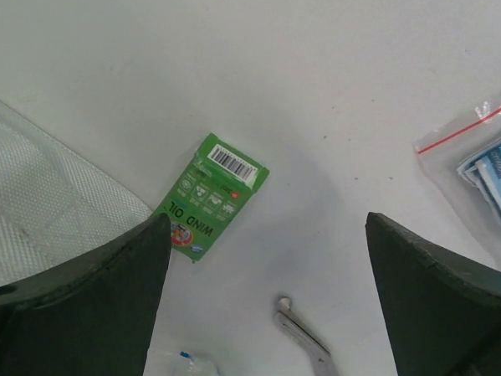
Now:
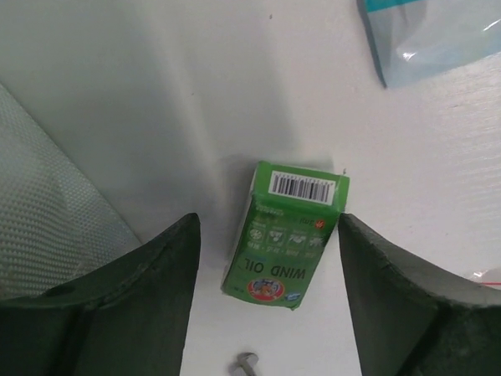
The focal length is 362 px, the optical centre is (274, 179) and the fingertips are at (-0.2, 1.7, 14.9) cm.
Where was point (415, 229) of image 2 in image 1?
[339, 107]
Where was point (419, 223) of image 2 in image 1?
[335, 101]
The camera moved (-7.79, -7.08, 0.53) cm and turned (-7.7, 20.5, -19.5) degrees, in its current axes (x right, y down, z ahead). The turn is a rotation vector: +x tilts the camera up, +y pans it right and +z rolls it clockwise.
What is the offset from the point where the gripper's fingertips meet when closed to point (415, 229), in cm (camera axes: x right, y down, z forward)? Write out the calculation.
Same point in image 1: (339, 107)
Lens distortion: small
Without the rotation = (339, 107) rotated by (7.7, -20.5, 19.5) degrees = (240, 61)
Parallax in x = 240 - 415 = -175 px
Pixels from centre = 240 - 274 = -34 px
Depth = (focal length · move right - pixels from centre · move ahead) / parallax = (362 · (-7.79) - (-34) · 0.53) / (-175) = (-2819.98 - (-18.02)) / (-175) = -2801.96 / (-175) = 16.0 cm
Right of the camera = (x - centre x) · depth / focal length = (415 - 274) · 16.0 / 362 = 6.2 cm
Down from the camera = (y - centre y) · depth / focal length = (229 - 179) · 16.0 / 362 = 2.2 cm
Offset = (right, down, depth) - fingertips = (6.2, 2.2, 16.0) - (-0.2, 1.7, 14.9) = (6.4, 0.5, 1.1) cm
Between the fingers? no
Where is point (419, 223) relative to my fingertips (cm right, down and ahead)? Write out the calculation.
Same point in image 1: (335, 101)
Lens distortion: small
Without the rotation = (335, 101) rotated by (7.7, -20.5, 19.5) degrees = (238, 53)
Parallax in x = 238 - 419 = -181 px
Pixels from centre = 238 - 274 = -36 px
Depth = (focal length · move right - pixels from centre · move ahead) / parallax = (362 · (-7.79) - (-36) · 0.53) / (-181) = (-2819.98 - (-19.08)) / (-181) = -2800.9 / (-181) = 15.5 cm
Right of the camera = (x - centre x) · depth / focal length = (419 - 274) · 15.5 / 362 = 6.2 cm
Down from the camera = (y - centre y) · depth / focal length = (223 - 179) · 15.5 / 362 = 1.9 cm
Offset = (right, down, depth) - fingertips = (6.2, 1.9, 15.5) - (-0.2, 1.7, 14.9) = (6.4, 0.2, 0.6) cm
Between the fingers? no
